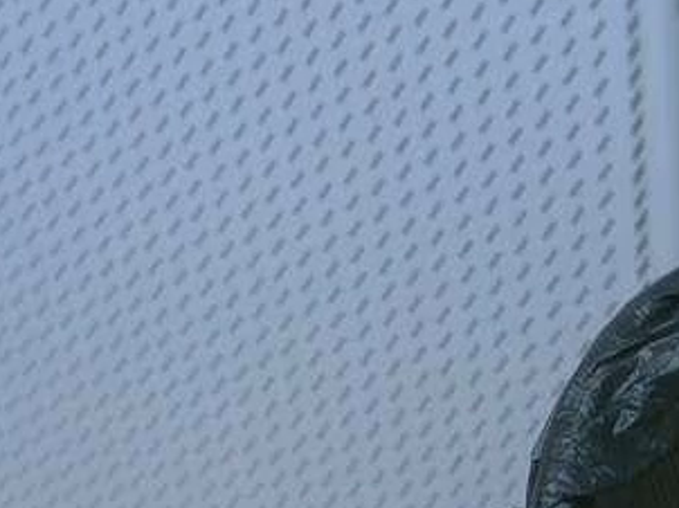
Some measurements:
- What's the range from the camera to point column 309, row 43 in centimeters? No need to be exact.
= 55
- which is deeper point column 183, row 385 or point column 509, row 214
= point column 183, row 385
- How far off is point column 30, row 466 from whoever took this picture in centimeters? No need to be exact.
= 65
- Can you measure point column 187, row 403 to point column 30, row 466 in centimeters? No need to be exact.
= 13
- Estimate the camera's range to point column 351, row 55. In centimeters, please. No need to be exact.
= 54
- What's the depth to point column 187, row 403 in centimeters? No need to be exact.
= 60
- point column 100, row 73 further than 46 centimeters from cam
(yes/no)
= yes
